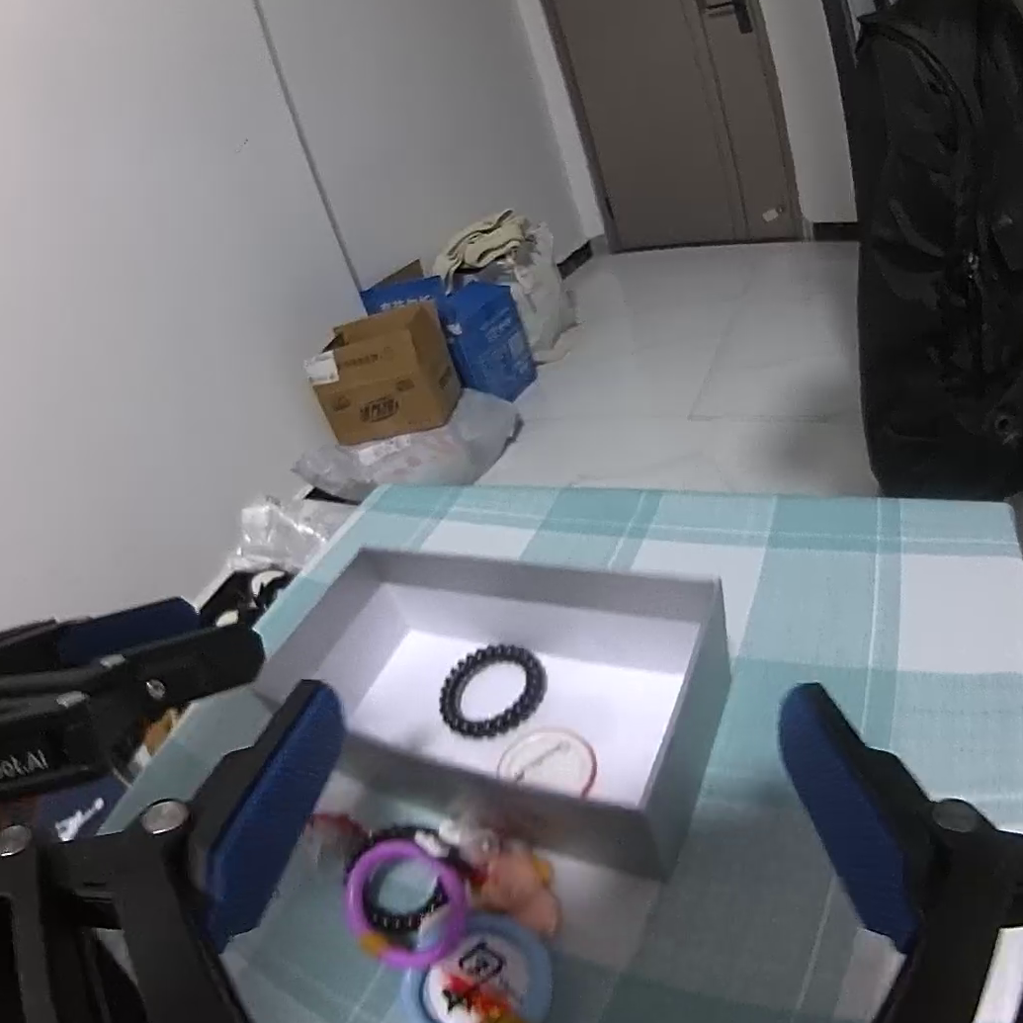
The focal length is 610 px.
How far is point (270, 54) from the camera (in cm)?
96.2
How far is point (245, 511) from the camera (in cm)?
109.2
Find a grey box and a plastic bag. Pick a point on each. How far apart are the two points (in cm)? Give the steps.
Grey box: pixel (634, 651), depth ≈ 26.3 cm
Plastic bag: pixel (458, 451), depth ≈ 120.2 cm
Offset in the image plane ≈ 30.8 cm
Depth offset = 120.2 - 26.3 = 93.9 cm
Straight-line distance = √(offset in the image plane² + depth offset²) = √(30.8² + 93.9²) = 98.8 cm
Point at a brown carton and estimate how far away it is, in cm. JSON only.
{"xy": [386, 379], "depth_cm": 115.9}
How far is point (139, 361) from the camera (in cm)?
88.3
